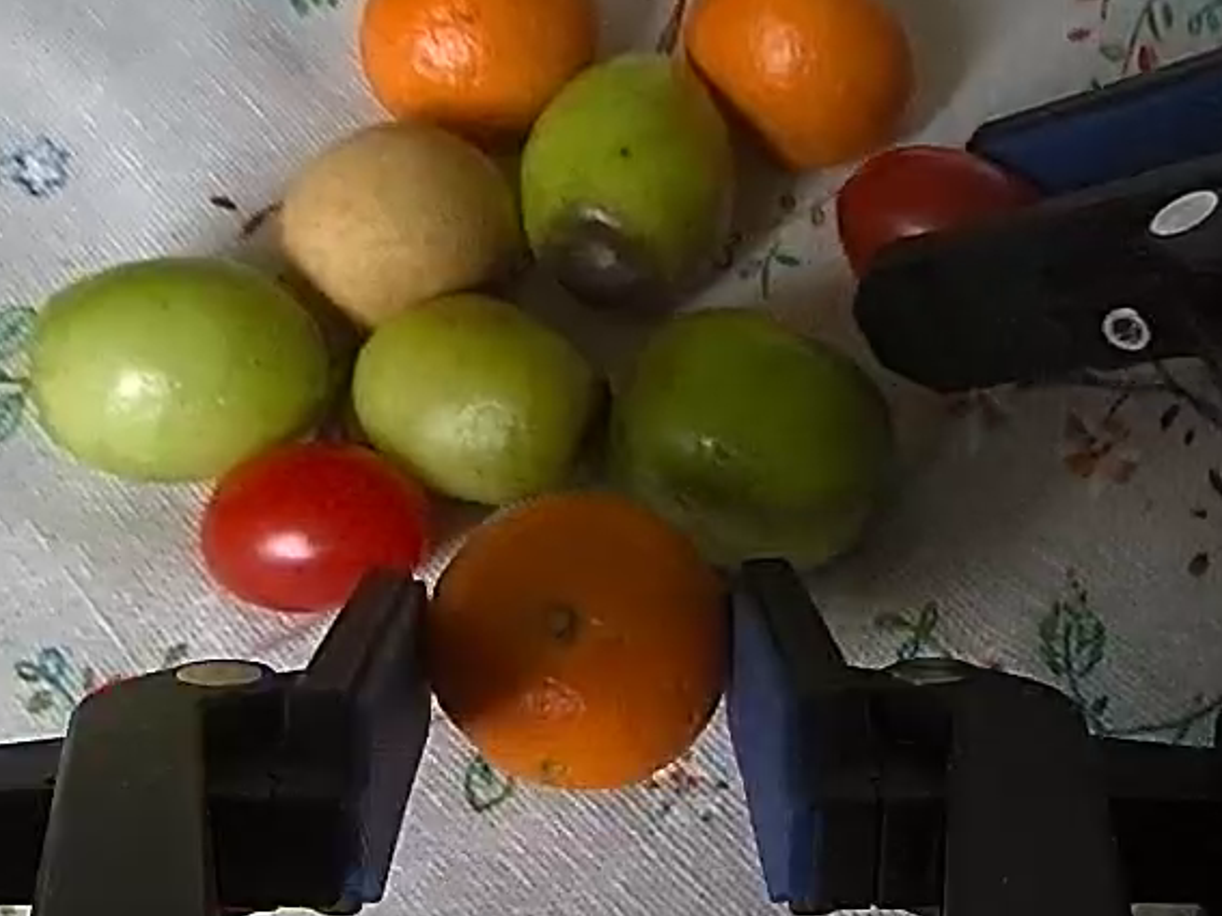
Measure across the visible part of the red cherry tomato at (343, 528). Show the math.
Actual span: about 2.6 cm
Opposite edges: (201, 528), (427, 528)
Apparent span = 427 - 201 = 226 px
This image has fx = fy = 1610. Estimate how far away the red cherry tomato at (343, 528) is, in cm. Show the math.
Distance = focal length * actual span / apparent span = 1610 * 2.6 / 226 = 18.5 cm
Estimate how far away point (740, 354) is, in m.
0.178
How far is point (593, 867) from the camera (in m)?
0.166
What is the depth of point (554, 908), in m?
0.163
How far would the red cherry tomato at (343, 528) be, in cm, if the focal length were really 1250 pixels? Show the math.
Distance = focal length * actual span / apparent span = 1250 * 2.6 / 226 = 14.4 cm
